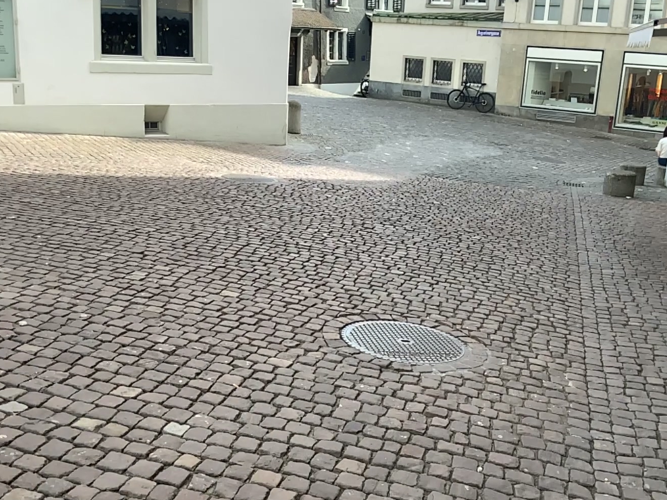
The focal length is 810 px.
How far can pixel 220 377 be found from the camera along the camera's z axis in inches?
146

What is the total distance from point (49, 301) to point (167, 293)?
671mm

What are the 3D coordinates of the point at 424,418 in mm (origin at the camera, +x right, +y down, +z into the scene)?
(399, 738, 3521)

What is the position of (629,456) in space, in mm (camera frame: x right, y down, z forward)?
(1256, 879, 3398)

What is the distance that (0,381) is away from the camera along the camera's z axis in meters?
3.41

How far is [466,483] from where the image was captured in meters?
3.00

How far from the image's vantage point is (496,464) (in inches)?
126

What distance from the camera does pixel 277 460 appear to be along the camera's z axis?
300 cm

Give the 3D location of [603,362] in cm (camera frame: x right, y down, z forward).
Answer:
(154, 64, 458)

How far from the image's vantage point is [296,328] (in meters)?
4.49

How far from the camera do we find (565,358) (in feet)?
15.0

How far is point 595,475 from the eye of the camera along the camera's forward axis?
3.20 metres

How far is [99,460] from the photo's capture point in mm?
2870
